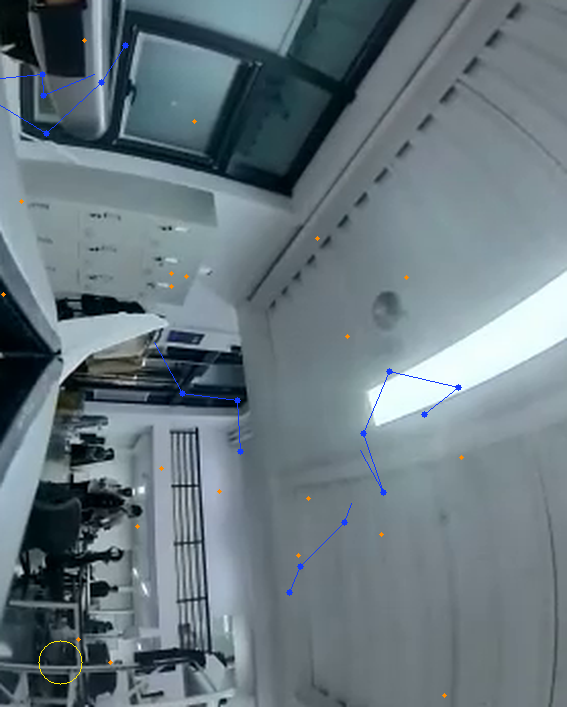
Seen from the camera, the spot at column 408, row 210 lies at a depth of 6.1ft.
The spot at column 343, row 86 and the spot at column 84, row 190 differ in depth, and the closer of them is the spot at column 84, row 190.
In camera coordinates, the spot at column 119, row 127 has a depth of 5.3ft.
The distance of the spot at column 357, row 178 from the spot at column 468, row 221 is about 2.9ft.
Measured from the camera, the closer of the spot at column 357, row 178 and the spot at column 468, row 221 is the spot at column 468, row 221.
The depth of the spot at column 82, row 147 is 5.2ft.
